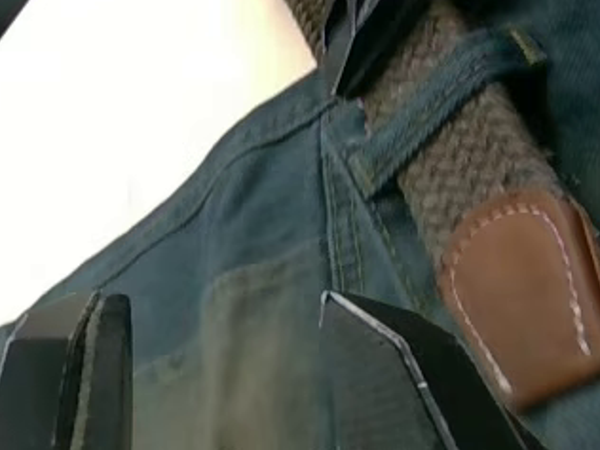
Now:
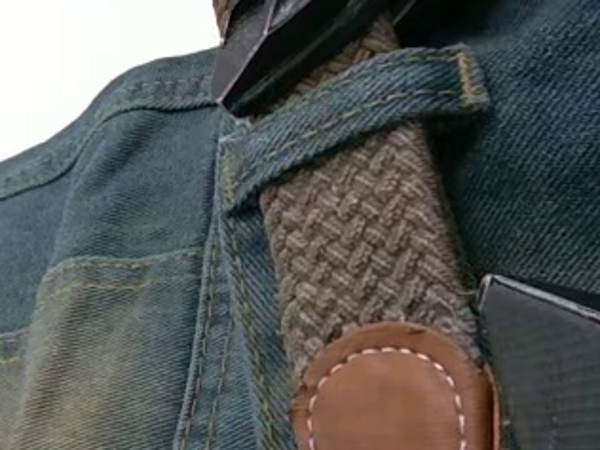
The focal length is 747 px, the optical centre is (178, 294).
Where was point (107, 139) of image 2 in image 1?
[232, 173]
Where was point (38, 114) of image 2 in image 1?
[169, 172]
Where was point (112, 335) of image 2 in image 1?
[270, 320]
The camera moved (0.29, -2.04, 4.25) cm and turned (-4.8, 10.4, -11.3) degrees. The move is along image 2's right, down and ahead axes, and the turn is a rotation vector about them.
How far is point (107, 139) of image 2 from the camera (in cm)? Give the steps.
In image 1: (232, 173)
Lens distortion: small
With the camera's turn undone = (232, 173) rotated by (4.8, -10.4, 11.3) degrees = (126, 108)
Shift in y = 108 - 139 = -31 px
Pixels from centre = 108 - 294 = -186 px
Depth = (focal length * move down - pixels from centre * move ahead) / shift = (747 * (-2.04) - (-186) * 4.25) / (-31) = (-1523.88 - (-790.5)) / (-31) = -733.38 / (-31) = 23.7 cm
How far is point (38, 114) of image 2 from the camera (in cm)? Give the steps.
In image 1: (169, 172)
Lens distortion: small
With the camera's turn undone = (169, 172) rotated by (4.8, -10.4, 11.3) degrees = (63, 91)
Shift in x = 63 - 38 = 25 px
Pixels from centre = 63 - 178 = -115 px
Depth = (focal length * move right - pixels from centre * move ahead) / shift = (747 * 0.29 - (-115) * 4.25) / 25 = (216.63 - (-488.75)) / 25 = 705.38 / 25 = 28.2 cm
